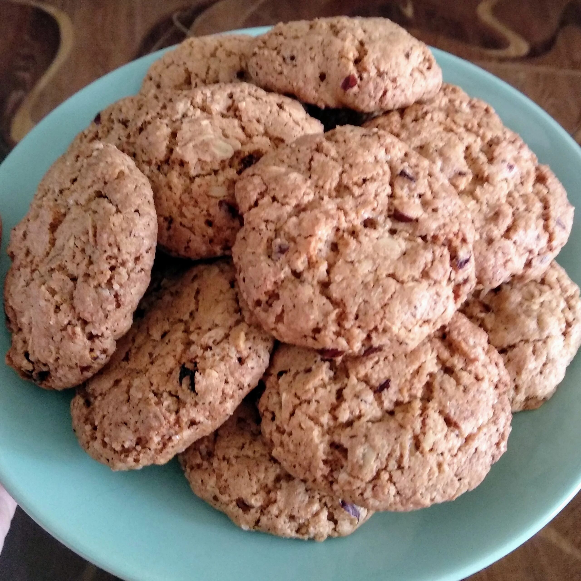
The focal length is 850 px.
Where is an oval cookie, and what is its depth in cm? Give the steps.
Location: (391, 419)
Edges: (262, 429), (509, 410)
Span in the image = sqrt((509 - 262)^2 + (429 - 410)^2) = 248 px
Physical span ≈ 7.2 cm
Distance = focal length * physical span / span in the image = 850 * 7.2 / 248 = 24.7 cm
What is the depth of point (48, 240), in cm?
25.7
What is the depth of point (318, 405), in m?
0.246
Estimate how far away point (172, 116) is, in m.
0.264
